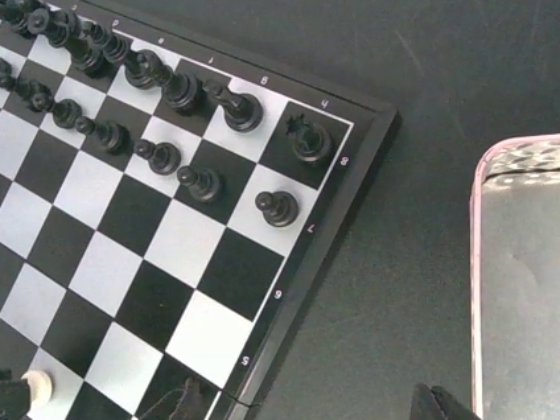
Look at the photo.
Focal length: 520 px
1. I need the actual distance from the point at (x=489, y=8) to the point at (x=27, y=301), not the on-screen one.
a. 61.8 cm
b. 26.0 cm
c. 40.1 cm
b
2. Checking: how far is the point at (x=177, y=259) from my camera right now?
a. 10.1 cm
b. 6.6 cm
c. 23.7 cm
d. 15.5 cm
c
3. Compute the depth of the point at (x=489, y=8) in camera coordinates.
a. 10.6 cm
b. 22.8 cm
b
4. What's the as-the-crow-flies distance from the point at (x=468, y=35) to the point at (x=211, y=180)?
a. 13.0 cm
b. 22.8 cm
a
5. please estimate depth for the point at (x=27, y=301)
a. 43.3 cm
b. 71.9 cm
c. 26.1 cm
c
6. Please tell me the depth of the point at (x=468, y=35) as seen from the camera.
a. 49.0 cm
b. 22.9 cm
b
